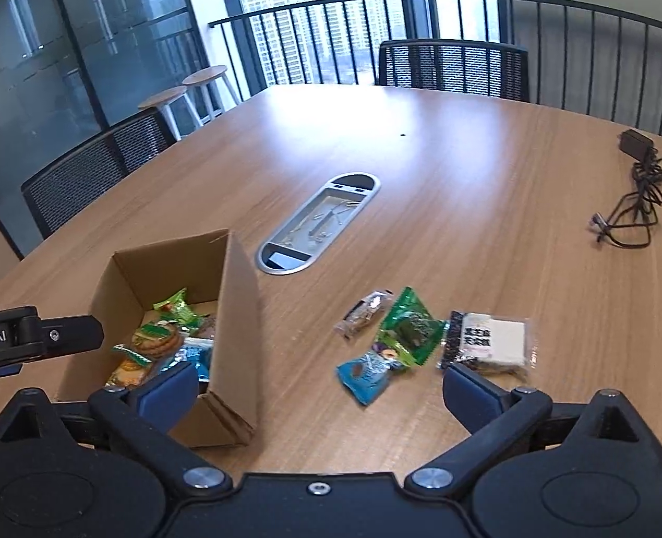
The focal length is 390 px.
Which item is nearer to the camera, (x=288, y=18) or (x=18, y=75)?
(x=18, y=75)

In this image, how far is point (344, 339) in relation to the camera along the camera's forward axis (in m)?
0.40

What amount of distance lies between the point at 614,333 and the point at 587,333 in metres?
0.04

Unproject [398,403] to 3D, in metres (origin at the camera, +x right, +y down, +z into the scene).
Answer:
(0.061, 0.119, 0.331)

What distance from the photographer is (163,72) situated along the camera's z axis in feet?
6.80

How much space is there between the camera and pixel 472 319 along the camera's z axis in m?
0.36

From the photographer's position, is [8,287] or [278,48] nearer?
[8,287]

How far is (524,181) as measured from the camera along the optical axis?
1.808 feet

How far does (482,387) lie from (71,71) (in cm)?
233.9

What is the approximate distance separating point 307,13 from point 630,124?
1655 mm

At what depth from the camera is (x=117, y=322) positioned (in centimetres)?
38.5

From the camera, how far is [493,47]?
2.868 ft

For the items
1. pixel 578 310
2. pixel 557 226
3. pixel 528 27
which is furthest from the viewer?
pixel 528 27

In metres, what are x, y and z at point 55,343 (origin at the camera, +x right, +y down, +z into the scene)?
(-0.129, 0.035, 0.148)

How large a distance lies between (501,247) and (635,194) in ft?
0.99

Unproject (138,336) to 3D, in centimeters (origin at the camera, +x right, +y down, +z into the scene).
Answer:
(-19.3, 6.8, 35.5)

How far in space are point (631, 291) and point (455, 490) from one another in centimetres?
45.5

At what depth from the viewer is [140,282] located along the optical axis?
0.43 m

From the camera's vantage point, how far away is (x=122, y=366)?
337 mm

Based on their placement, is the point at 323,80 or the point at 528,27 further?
the point at 323,80

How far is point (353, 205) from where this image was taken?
570mm

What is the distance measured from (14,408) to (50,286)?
65.4 cm

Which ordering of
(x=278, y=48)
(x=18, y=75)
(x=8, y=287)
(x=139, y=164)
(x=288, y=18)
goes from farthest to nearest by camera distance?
1. (x=278, y=48)
2. (x=288, y=18)
3. (x=18, y=75)
4. (x=139, y=164)
5. (x=8, y=287)
